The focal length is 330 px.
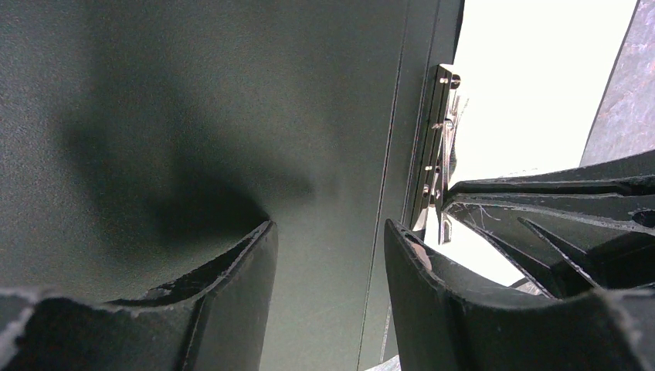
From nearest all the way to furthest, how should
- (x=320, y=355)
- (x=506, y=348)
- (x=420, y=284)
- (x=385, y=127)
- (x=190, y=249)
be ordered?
1. (x=506, y=348)
2. (x=420, y=284)
3. (x=190, y=249)
4. (x=385, y=127)
5. (x=320, y=355)

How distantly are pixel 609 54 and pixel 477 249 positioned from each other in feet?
0.688

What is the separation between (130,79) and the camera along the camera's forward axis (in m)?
0.104

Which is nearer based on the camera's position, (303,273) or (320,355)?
(303,273)

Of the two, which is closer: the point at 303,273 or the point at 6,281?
the point at 6,281

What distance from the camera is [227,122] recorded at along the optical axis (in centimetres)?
12.5

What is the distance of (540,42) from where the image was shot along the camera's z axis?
8.83 inches

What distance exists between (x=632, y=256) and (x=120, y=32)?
216 mm

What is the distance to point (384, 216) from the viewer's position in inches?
7.55

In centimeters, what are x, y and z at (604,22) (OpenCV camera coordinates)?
(21.9, -13.2, 26.6)

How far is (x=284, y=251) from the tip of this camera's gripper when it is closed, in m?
0.027

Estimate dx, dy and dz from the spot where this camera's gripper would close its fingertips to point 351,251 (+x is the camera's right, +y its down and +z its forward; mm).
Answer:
(13, 18, 37)

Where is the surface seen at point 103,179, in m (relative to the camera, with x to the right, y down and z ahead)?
(-0.075, -0.002, 0.109)

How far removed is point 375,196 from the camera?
183 millimetres

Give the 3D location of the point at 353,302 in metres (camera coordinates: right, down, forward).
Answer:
(0.012, 0.070, 0.201)

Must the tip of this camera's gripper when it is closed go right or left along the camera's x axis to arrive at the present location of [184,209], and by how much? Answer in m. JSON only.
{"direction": "left", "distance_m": 0.054}

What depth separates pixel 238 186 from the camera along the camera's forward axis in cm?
13.6

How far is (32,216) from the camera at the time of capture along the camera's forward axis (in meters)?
0.101

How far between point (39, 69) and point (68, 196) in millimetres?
38

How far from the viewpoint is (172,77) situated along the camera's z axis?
0.111 metres

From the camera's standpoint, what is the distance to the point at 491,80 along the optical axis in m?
0.207

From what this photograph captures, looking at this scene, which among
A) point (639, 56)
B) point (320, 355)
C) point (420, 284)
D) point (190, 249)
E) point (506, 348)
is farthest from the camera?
point (639, 56)

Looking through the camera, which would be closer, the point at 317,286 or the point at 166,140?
the point at 166,140

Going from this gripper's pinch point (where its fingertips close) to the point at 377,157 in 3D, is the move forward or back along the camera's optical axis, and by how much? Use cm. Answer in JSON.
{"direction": "forward", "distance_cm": 2.5}

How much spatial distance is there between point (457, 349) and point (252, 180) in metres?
0.101

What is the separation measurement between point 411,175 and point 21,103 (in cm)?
16.7

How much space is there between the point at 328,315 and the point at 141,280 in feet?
0.342
